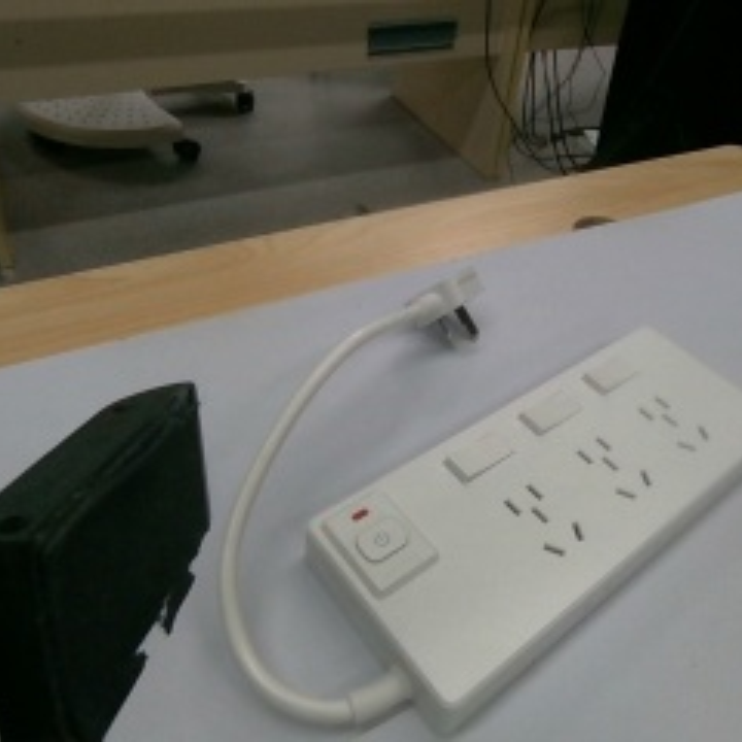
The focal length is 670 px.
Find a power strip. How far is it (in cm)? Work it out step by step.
Location: (542, 502)
Endpoints: (480, 421), (613, 585)
Span in the image = sqrt((613 - 480)^2 + (585 - 421)^2) = 211 px
True span: about 8.6 cm
Distance from the camera = focal length * true span / span in the image = 670 * 8.6 / 211 = 27.3 cm
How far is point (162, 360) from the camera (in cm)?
34.2
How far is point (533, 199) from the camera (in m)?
0.54
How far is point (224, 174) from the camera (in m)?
1.72
